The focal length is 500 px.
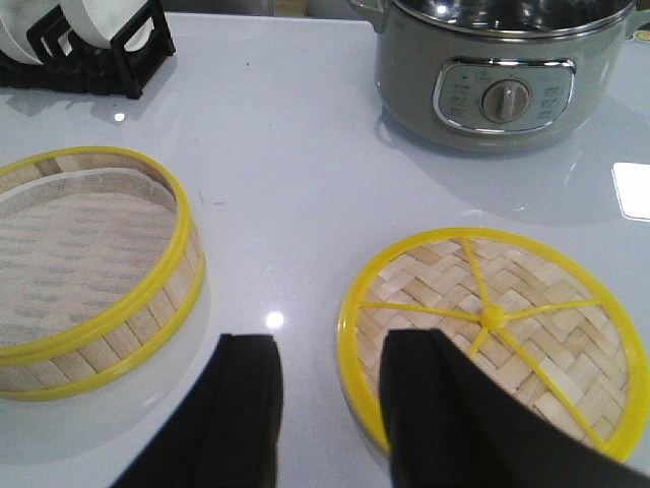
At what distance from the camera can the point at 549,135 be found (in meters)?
0.491

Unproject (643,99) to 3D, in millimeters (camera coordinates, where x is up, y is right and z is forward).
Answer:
(154, 372, 584)

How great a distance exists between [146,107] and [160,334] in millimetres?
344

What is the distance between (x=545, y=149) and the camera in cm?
53.4

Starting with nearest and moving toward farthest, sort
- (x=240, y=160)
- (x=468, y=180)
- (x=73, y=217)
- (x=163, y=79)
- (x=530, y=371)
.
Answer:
1. (x=530, y=371)
2. (x=73, y=217)
3. (x=468, y=180)
4. (x=240, y=160)
5. (x=163, y=79)

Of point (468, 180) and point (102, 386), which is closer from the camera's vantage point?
point (102, 386)

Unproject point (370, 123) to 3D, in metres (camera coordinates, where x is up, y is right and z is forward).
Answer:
(0.126, 0.056, 0.580)

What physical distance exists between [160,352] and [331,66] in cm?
43.6

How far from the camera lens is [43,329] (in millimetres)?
378

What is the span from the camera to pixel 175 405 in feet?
1.211

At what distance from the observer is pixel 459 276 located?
395mm

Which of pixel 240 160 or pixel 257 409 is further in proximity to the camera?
pixel 240 160

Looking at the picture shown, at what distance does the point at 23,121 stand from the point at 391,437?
26.42 inches

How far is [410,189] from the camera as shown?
0.505m

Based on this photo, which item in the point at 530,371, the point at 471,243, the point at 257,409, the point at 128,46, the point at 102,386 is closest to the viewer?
the point at 257,409

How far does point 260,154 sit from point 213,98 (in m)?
0.131

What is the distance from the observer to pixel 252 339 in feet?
0.352

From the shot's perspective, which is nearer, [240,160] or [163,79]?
[240,160]

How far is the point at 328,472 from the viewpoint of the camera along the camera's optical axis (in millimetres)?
333

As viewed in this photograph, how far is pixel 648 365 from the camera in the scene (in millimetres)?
368

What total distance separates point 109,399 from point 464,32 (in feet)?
1.339

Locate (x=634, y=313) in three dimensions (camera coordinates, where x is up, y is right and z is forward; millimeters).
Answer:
(-65, 249, 403)

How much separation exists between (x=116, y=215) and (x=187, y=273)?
10.5 cm
